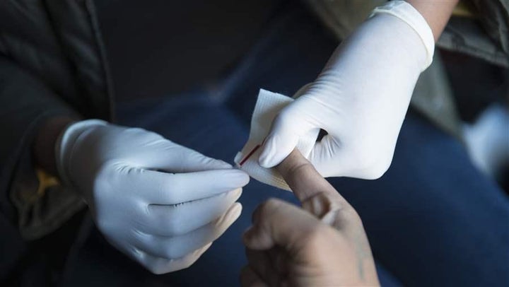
The scene depth at the white latex glove at x=150, y=191 is 23.8 inches.
The white gauze pad at x=259, y=135 and the white latex glove at x=150, y=191 are 3.7 inches apart.
The camera is separated from the white gauze pad at x=259, y=135 by 23.4 inches.
From the lens, the surface at x=47, y=33 is about 26.3 inches away.
In the real scene, the surface at x=97, y=244 and the surface at x=189, y=47 are separated by 8.6 inches, point to point.
The 3D distance between the surface at x=237, y=229 and the surface at x=47, y=33 comes to 9.0 inches.
The z-distance from the camera to the surface at x=97, y=244 is 26.9 inches.
The surface at x=189, y=47 appears at a camera distance of 30.9 inches.
